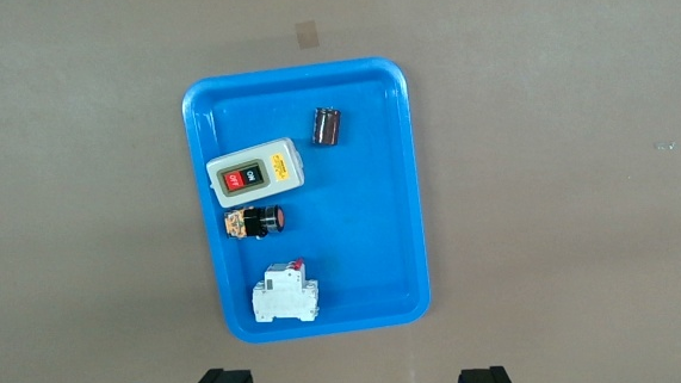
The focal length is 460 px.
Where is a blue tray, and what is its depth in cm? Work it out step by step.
Position in the image: (353, 218)
Opposite edges: (290, 69), (324, 333)
Apparent size = sqrt((324 - 290)^2 + (333 - 69)^2) = 266 px
Physical size ≈ 32.6 cm
Distance from the camera = focal length * physical size / apparent size = 460 * 32.6 / 266 = 56.4 cm
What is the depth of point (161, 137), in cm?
56.5
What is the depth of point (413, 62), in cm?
56.2
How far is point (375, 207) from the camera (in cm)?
59.4
